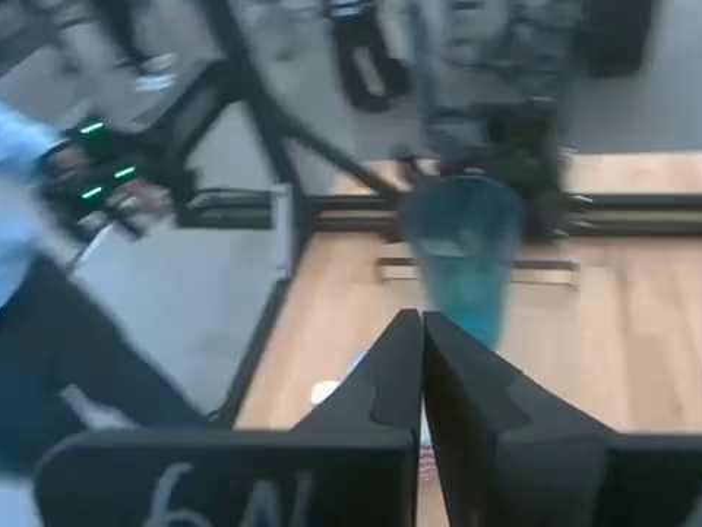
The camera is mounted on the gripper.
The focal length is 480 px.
Out of the spot at [440, 413] and the spot at [628, 106], the one further from the camera is the spot at [628, 106].
Relative to the camera, the spot at [610, 50] sits at a depth of 2.35 m.
The actual distance between the spot at [467, 104] and the spot at [661, 46] is close to 2.71 m.
The distance between the lens and the spot at [661, 46] is 2.48 m.
From the lens, the spot at [445, 297] is about 0.41 m away.
Checking the spot at [601, 123] against the spot at [467, 104], the one with less depth is the spot at [467, 104].
Measured point to point, the spot at [610, 50] and the spot at [628, 106] are 0.35 m apart.
